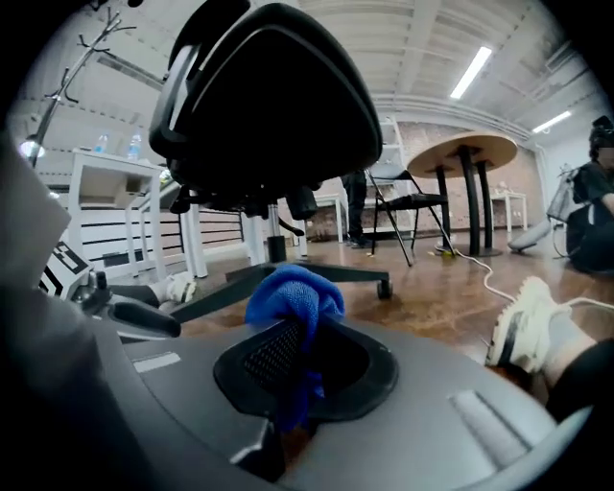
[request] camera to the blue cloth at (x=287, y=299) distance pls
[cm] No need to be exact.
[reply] 10
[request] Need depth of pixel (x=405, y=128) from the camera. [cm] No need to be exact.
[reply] 225
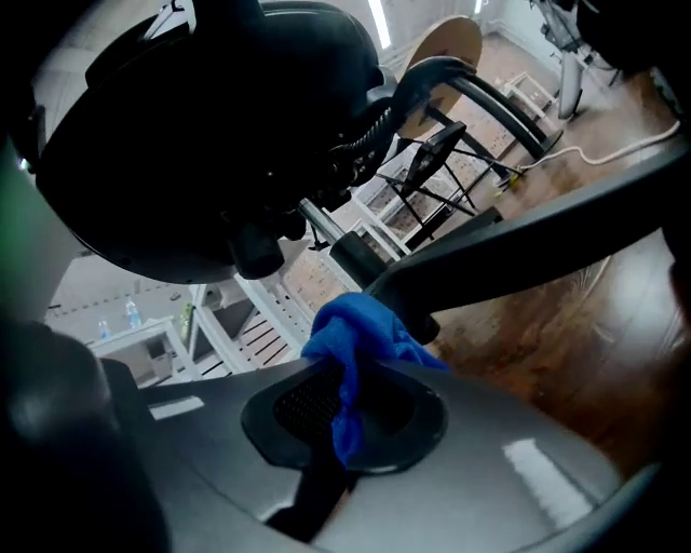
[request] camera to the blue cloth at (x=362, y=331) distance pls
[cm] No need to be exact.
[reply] 10
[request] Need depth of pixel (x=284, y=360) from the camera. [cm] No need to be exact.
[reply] 219
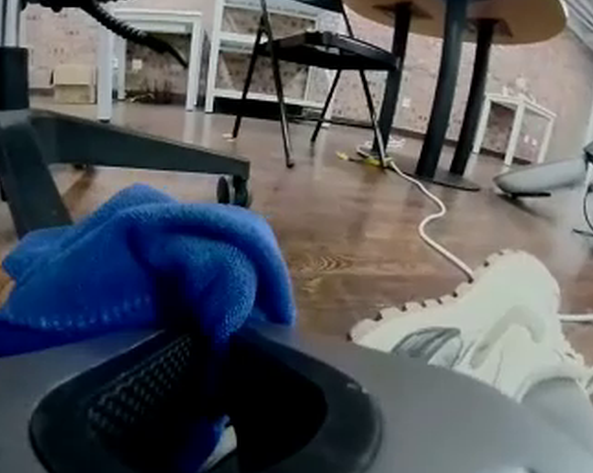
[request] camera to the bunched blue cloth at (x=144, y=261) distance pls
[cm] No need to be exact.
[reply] 9
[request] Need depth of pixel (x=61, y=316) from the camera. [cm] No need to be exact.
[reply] 9
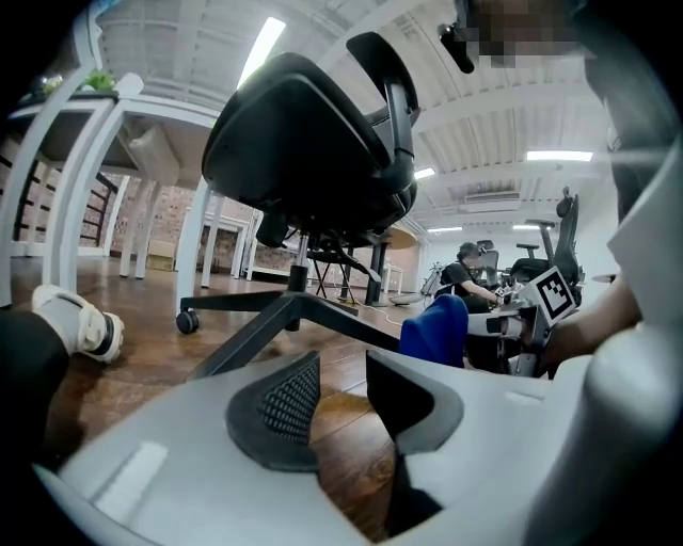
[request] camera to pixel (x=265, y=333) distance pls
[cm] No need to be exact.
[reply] 25
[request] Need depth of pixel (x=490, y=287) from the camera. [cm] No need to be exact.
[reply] 225
